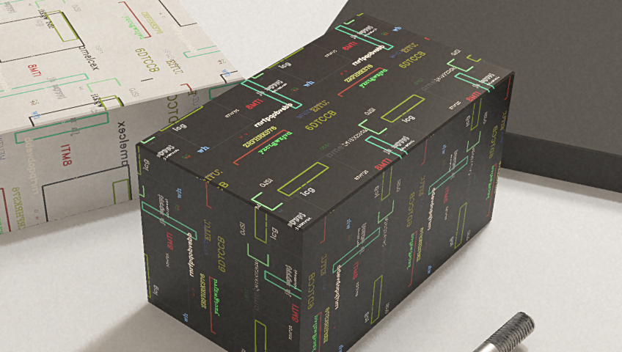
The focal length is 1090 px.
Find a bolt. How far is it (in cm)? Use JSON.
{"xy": [509, 334], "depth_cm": 42.7}
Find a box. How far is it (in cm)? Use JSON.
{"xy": [321, 188], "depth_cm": 38.8}
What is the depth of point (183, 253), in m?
0.422
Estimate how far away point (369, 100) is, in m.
0.437
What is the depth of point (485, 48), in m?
0.597
